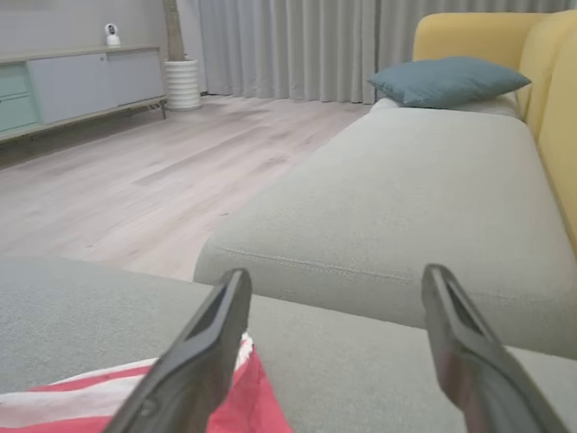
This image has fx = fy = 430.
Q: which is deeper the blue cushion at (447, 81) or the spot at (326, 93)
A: The spot at (326, 93) is more distant.
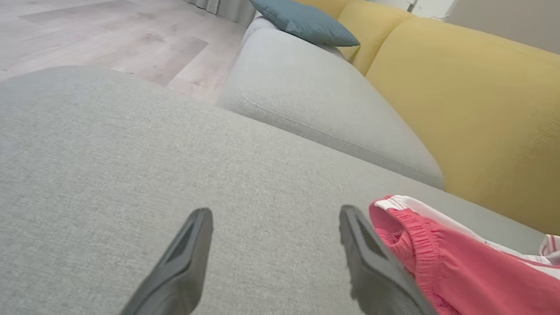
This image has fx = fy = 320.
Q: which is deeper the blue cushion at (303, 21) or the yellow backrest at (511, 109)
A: The blue cushion is more distant.
